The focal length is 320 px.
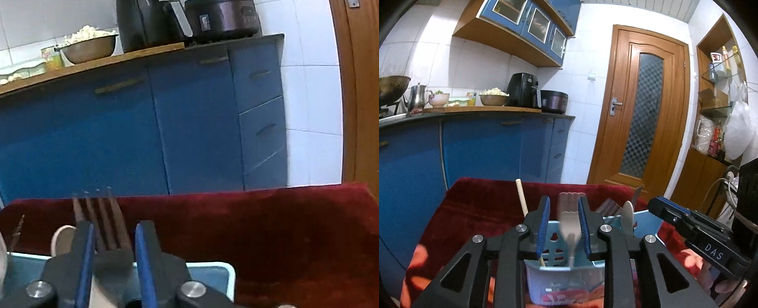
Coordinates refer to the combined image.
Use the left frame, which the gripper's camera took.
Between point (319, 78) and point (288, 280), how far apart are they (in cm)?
119.0

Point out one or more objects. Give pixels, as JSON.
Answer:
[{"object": "slippery fork", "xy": [99, 225]}]

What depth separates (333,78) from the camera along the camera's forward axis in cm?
121.0

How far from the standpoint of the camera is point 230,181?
1166mm

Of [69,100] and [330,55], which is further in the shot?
[330,55]

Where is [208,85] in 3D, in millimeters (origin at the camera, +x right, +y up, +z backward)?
(65, 222, -1007)

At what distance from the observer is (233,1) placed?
1.165 metres

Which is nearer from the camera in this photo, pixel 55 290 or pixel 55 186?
pixel 55 290

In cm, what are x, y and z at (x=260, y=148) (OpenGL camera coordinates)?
(29.8, 2.2, -129.0)

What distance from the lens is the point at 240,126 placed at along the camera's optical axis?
1.162m

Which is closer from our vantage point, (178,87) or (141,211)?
(141,211)

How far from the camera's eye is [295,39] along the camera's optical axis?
1259 mm

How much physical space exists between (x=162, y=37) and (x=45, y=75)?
57.1 cm

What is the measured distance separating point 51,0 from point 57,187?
0.819 m

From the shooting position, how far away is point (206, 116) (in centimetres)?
101.6

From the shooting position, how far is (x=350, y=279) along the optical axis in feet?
0.763

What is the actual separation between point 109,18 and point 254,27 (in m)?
0.631

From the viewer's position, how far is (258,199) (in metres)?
0.399
